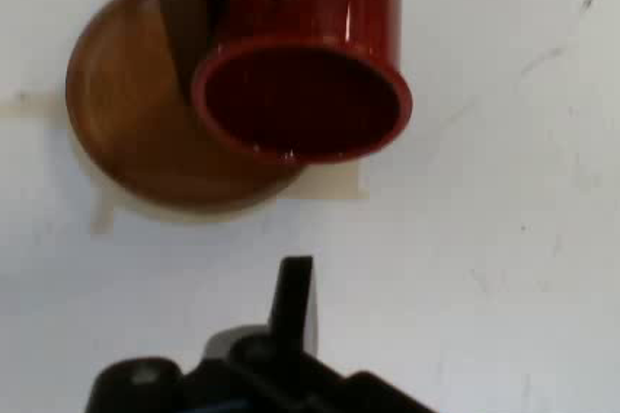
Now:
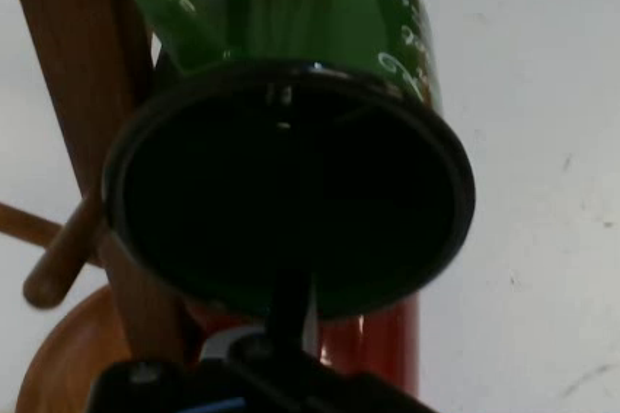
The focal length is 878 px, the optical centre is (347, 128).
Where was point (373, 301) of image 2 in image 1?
out of view
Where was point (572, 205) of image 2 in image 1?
out of view
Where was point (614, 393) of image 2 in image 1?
[564, 70]
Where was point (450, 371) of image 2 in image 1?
[427, 57]
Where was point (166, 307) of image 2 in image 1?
out of view
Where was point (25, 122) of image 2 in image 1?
out of view
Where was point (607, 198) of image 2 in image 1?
out of view
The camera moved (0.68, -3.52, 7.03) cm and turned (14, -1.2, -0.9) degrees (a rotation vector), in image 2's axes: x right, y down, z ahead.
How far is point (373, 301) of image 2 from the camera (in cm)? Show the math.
Same point in image 1: out of view, so can't triangulate
Estimated depth ≈ 23.8 cm
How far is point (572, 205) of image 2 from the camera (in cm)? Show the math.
Same point in image 1: out of view, so can't triangulate
Estimated depth ≈ 49.6 cm
